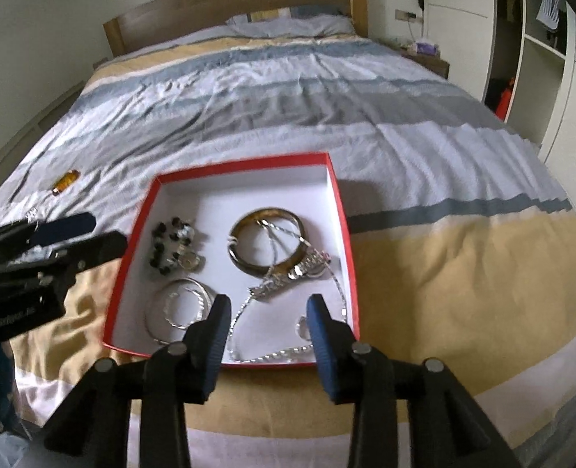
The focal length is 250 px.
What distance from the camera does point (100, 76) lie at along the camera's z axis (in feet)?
3.137

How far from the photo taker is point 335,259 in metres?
0.222

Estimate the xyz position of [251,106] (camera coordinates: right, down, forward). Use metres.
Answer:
(-0.067, -0.245, 0.436)

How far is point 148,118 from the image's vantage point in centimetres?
48.5

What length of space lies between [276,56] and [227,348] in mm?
937

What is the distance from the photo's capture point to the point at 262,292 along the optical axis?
0.688ft

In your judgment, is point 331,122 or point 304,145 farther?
point 331,122

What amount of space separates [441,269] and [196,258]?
235 mm

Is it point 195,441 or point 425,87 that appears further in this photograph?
point 425,87

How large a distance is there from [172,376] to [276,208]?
0.206 metres

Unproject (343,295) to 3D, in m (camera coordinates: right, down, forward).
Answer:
(0.047, 0.051, 0.202)

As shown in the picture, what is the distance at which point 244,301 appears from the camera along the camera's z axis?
0.681ft

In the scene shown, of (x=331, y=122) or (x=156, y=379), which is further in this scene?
(x=331, y=122)

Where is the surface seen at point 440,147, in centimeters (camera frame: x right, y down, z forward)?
(22.5, -12.5, 30.4)

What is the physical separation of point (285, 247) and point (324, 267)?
42mm

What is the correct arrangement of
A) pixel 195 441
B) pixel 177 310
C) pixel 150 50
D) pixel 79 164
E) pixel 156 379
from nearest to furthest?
pixel 156 379
pixel 195 441
pixel 177 310
pixel 79 164
pixel 150 50

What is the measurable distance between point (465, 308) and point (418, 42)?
72.98 inches

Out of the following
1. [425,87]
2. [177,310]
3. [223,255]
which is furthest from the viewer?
[425,87]

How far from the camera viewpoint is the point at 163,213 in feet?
0.894

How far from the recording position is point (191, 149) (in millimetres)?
359

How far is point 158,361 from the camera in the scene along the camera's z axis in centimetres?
6.6

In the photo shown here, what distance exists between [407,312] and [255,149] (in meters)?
0.276

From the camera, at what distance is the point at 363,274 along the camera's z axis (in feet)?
0.691
